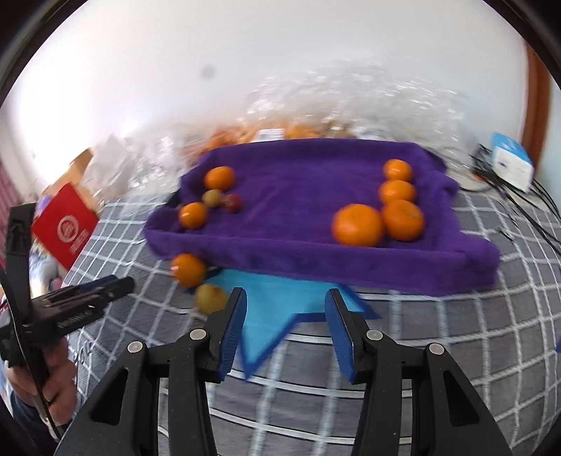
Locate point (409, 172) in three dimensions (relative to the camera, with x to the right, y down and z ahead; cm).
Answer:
(15.1, -8.0, 22.3)

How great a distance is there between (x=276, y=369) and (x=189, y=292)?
0.113m

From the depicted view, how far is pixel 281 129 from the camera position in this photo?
1.136ft

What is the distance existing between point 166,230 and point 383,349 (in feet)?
0.822

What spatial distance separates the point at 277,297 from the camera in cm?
17.6

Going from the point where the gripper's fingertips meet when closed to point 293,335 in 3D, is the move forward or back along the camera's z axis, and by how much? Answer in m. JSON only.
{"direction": "forward", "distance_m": 0.022}

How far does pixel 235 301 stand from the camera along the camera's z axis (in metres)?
0.097

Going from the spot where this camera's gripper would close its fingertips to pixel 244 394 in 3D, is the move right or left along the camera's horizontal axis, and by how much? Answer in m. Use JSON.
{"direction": "left", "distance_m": 0.029}

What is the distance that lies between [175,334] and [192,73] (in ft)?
1.766

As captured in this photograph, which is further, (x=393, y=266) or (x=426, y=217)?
(x=426, y=217)

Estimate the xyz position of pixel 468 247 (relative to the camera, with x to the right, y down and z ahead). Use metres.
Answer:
(0.145, 0.007, 0.125)

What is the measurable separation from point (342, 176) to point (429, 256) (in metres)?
0.171

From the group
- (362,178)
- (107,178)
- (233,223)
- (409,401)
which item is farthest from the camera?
(107,178)

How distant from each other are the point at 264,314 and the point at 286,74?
1.294ft

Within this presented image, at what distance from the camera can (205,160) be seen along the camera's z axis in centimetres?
31.4

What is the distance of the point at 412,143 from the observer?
0.817ft

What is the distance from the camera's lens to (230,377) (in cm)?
13.2

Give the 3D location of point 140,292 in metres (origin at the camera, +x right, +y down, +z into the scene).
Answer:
(-0.164, 0.061, 0.200)

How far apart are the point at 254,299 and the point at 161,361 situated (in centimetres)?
12.0

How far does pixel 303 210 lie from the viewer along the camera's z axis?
0.236 metres

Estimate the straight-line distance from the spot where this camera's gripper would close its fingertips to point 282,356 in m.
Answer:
0.050

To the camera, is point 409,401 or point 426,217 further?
point 426,217

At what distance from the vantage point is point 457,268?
12.8cm

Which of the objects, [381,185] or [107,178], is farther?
[107,178]

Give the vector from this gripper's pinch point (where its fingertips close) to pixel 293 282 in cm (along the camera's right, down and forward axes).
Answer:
(0.6, 0.1, 5.4)

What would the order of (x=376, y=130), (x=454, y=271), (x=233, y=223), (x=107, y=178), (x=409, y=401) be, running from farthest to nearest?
(x=107, y=178), (x=376, y=130), (x=233, y=223), (x=454, y=271), (x=409, y=401)

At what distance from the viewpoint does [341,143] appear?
11.13 inches
